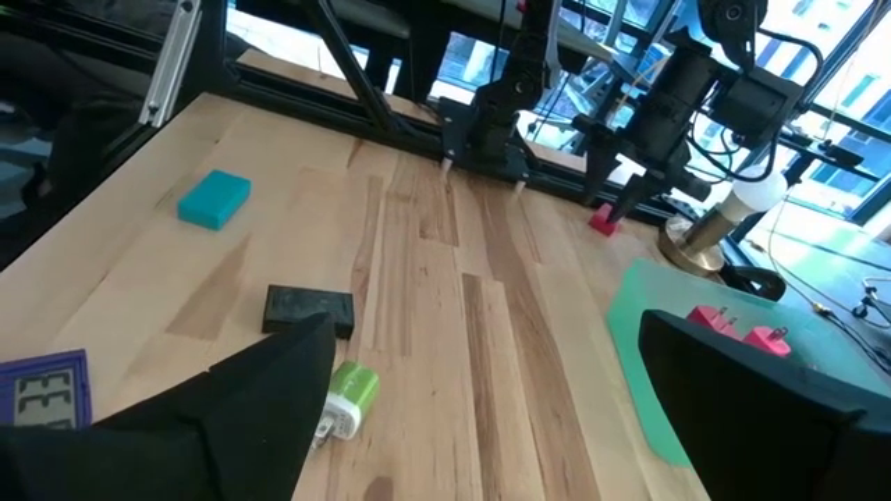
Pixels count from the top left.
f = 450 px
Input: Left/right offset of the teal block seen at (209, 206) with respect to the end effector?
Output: Left by 21.2 cm
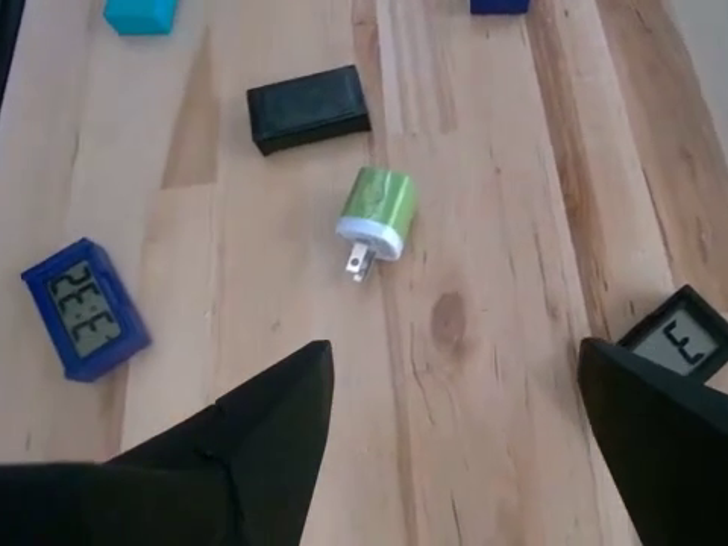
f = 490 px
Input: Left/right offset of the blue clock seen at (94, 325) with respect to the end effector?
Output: Left by 16.4 cm
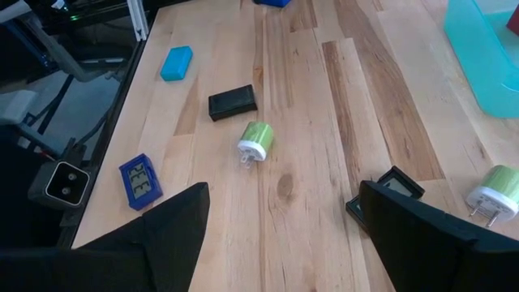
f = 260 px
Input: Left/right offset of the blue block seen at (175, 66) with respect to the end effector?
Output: Left by 15.1 cm
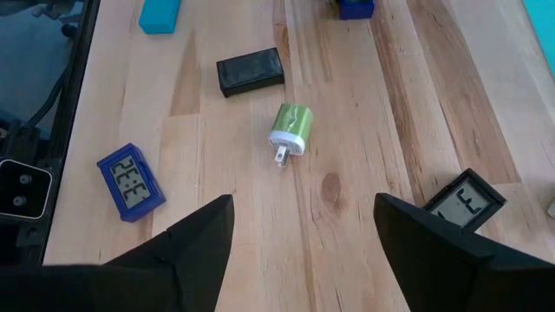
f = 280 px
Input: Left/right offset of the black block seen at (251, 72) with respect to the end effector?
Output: Left by 4.1 cm
